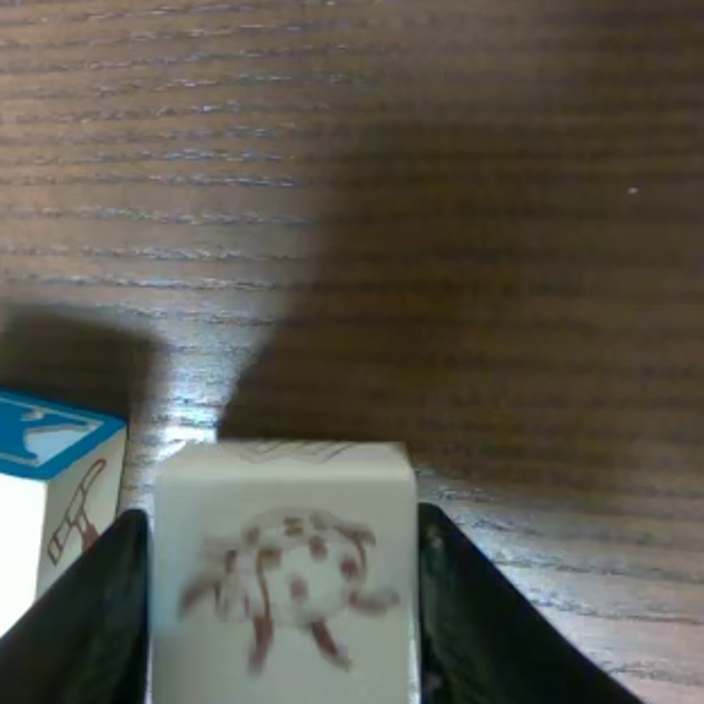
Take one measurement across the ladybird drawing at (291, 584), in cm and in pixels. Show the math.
Real size ~ 1.7 cm
Edge pixels: (253, 638), (340, 519)
Apparent size = sqrt((340 - 253)**2 + (638 - 519)**2) = 147 px
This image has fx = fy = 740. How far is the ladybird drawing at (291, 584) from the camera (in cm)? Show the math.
Distance from the camera = focal length * real size / apparent size = 740 * 1.7 / 147 = 8.6 cm
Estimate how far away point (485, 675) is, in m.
0.063
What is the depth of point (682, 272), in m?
0.103
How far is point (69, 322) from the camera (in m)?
0.122
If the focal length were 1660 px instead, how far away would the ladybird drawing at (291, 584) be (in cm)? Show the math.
Distance from the camera = focal length * real size / apparent size = 1660 * 1.7 / 147 = 19.2 cm
